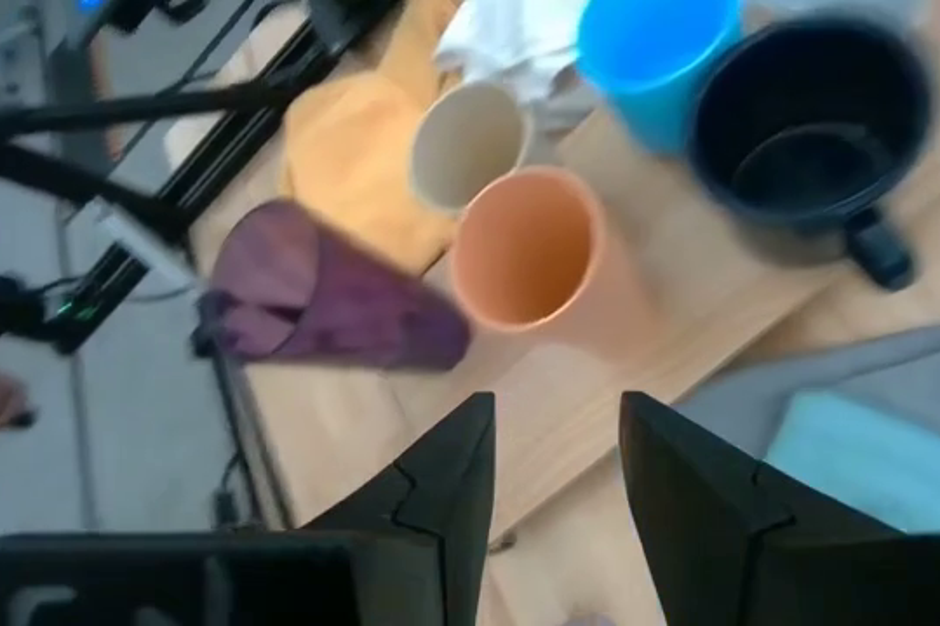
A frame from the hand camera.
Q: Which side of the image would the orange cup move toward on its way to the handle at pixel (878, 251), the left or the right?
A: right
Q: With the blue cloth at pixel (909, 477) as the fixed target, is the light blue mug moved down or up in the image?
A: down
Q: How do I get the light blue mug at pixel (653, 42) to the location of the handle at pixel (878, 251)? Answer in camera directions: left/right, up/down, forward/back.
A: right 3.0 inches / down 5.1 inches / back 3.2 inches
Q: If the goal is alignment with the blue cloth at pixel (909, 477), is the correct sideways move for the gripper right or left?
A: right
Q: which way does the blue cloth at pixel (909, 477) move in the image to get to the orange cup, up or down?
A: up
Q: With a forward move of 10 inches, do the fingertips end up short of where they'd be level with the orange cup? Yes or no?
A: no
